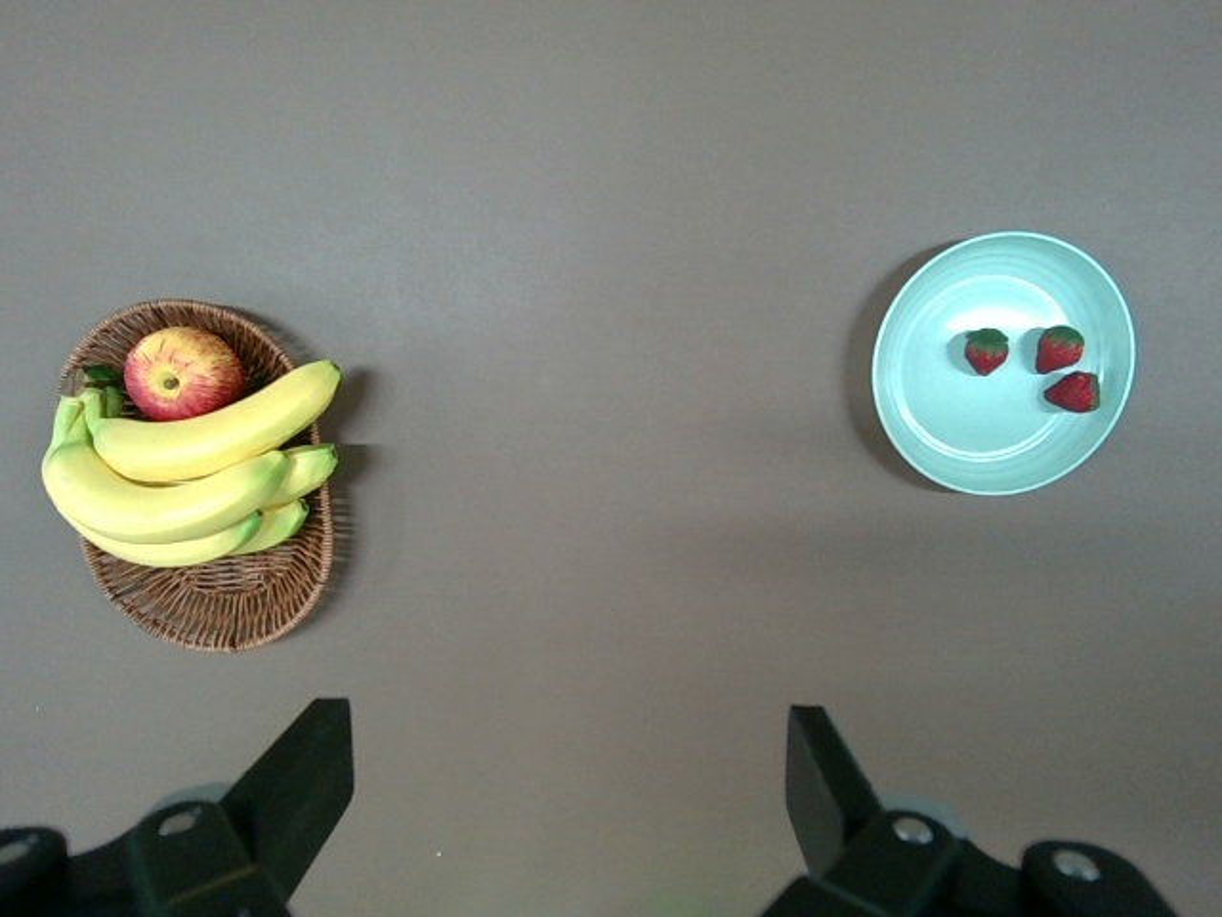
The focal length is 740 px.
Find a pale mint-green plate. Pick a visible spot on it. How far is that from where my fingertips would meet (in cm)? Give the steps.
Where the fingertips would meet: pixel (570, 746), depth ≈ 16.4 cm
Pale mint-green plate: pixel (982, 434), depth ≈ 58.5 cm
Forward = object depth − fingertip depth = 58.5 − 16.4 = 42.1 cm
Right of the fingertips ≈ 30.0 cm
Down from the fingertips ≈ -8.8 cm
Distance = √(forward² + right² + down²) = √(42.1² + 30.0² + (-8.8)²) = 52.4 cm
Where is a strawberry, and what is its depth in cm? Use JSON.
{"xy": [1075, 392], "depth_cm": 55.6}
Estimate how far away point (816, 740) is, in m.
0.132
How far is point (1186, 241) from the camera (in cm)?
56.3
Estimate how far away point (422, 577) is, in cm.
61.7
